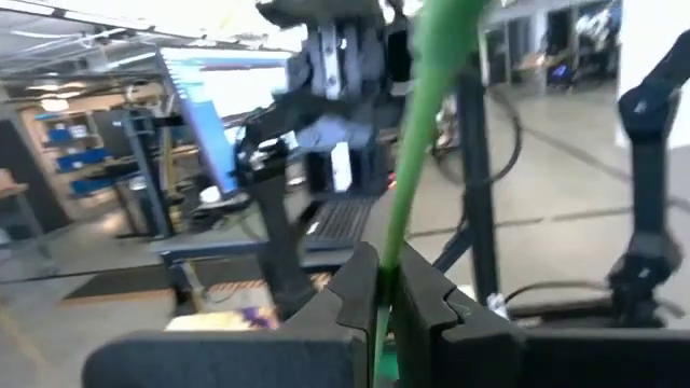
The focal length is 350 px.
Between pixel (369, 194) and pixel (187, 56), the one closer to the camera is pixel (369, 194).
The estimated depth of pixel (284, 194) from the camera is 59 centimetres.
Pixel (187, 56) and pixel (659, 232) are 106 centimetres apart.
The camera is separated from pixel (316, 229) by 105 centimetres.
